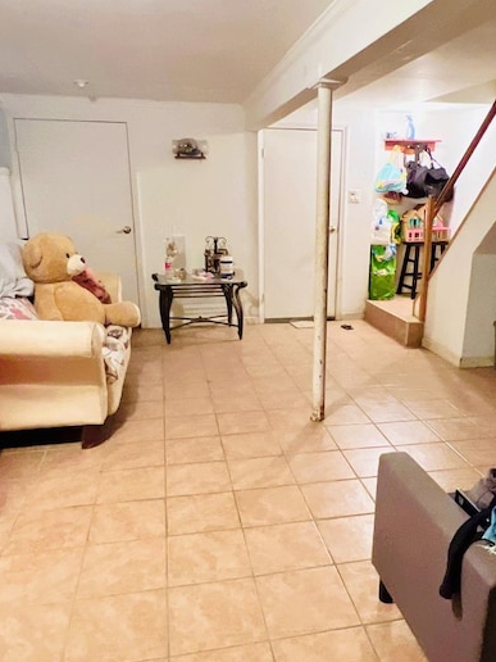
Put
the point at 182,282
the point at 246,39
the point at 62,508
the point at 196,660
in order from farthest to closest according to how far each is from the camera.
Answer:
the point at 182,282, the point at 246,39, the point at 62,508, the point at 196,660

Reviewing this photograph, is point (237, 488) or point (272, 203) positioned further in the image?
point (272, 203)

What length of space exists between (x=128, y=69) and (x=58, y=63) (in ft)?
1.49

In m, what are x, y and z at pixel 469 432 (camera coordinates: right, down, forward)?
(1.29, 0.60, 3.01)

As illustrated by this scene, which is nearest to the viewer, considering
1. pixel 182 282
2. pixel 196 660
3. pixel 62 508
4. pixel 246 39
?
pixel 196 660

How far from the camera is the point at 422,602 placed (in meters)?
1.36

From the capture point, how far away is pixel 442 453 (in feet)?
9.16

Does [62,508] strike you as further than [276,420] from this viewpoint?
No

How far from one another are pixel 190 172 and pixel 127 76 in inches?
49.0

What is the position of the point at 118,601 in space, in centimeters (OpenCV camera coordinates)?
(-44, 92, 184)

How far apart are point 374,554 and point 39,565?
125cm

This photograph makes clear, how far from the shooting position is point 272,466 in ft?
8.87

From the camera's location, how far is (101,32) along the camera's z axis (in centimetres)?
308

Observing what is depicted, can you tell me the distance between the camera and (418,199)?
5.81 meters

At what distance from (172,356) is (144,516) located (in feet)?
7.60

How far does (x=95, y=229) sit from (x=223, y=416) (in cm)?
275

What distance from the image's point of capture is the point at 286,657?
157 cm

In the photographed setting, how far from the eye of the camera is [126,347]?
3525mm

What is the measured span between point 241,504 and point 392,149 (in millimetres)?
4447

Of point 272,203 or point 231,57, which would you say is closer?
point 231,57

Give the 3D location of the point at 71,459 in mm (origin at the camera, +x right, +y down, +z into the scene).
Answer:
(-898, 669, 2831)

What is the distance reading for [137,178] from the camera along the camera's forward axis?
5.24m

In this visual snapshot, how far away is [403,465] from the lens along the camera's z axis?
1.56 meters
